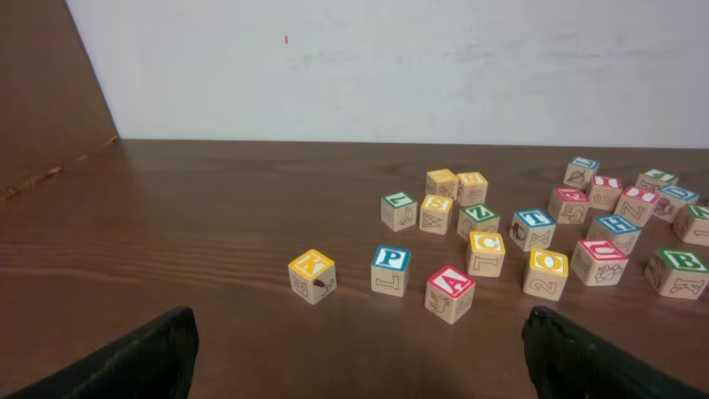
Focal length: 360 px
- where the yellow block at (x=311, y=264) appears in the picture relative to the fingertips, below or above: above
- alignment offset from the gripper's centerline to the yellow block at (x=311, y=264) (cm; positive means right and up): (-4.0, -11.9)
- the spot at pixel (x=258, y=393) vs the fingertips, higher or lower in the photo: lower
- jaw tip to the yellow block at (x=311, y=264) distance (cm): 22.7
